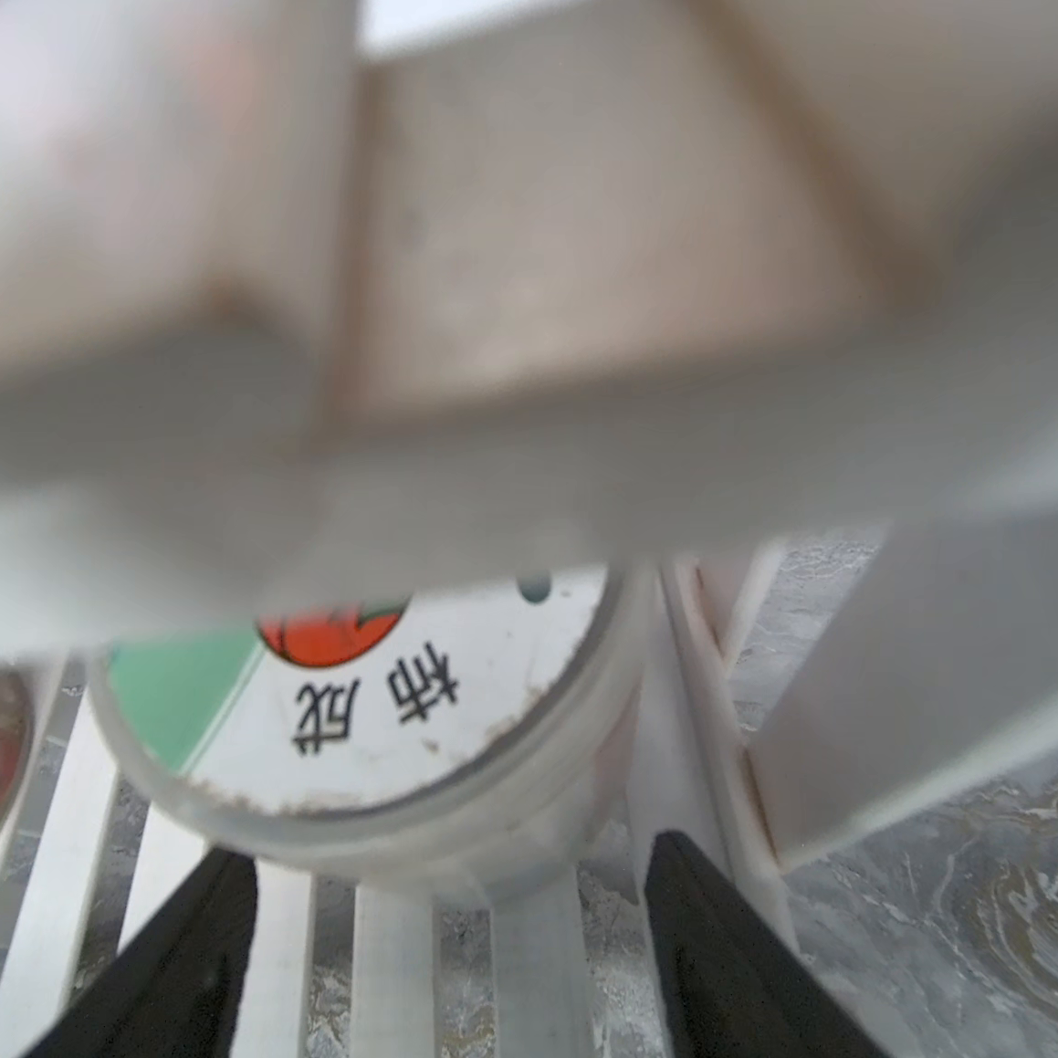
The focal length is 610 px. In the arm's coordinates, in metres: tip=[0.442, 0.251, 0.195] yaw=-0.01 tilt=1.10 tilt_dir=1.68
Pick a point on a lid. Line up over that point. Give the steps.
Lid: at (318, 713)
Spot straight below the gripper: (461, 870)
Offset right in the picture ≈ -0.009 m
Offset up in the picture ≈ 0.010 m
Picture right, in the arm's axes = (cos(yaw), sin(yaw)) = (cos(-0.01), sin(-0.01)) = (1.000, -0.010)
Picture up, in the arm's axes = (-sin(yaw), cos(yaw)) = (0.010, 1.000)
Move = offset right · picture right + offset up · picture up = -0.009 · (1.000, -0.010) + 0.010 · (0.010, 1.000) = (-0.009, 0.010) m
New position = tip + move = (0.442, 0.251) + (-0.009, 0.010) = (0.433, 0.261) m
Length of the move = √((-0.009)² + 0.010²) = 0.013 m
Already lined up (within 0.02 m)? 0.013 < 0.02, so yes
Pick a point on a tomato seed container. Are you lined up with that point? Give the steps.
Tomato seed container: at (403, 748)
Spot straight below the gripper: (461, 870)
Offset right in the picture ≈ 0.002 m
Offset up in the picture ≈ 0.006 m
Picture right, in the arm's axes = (cos(yaw), sin(yaw)) = (cos(-0.01), sin(-0.01)) = (1.000, -0.010)
Picture up, in the arm's axes = (-sin(yaw), cos(yaw)) = (0.010, 1.000)
Move = offset right · picture right + offset up · picture up = 0.002 · (1.000, -0.010) + 0.006 · (0.010, 1.000) = (0.002, 0.006) m
New position = tip + move = (0.442, 0.251) + (0.002, 0.006) = (0.444, 0.257) m
Length of the move = √(0.002² + 0.006²) = 0.006 m
Lined up (within 0.02 m)? 0.006 < 0.02, so yes
